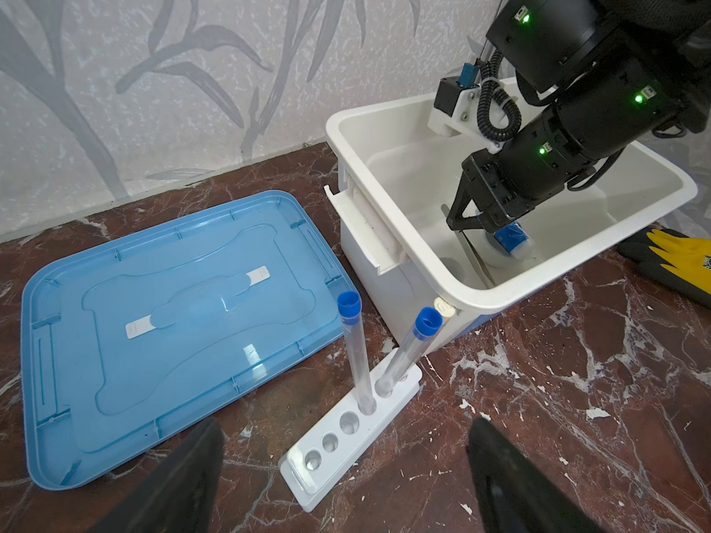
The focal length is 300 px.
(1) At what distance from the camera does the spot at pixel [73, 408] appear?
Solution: 27.9 cm
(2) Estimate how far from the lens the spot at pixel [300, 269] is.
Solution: 39.8 cm
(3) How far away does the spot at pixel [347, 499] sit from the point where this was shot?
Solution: 27.5 cm
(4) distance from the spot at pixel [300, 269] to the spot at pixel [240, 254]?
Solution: 8.4 cm
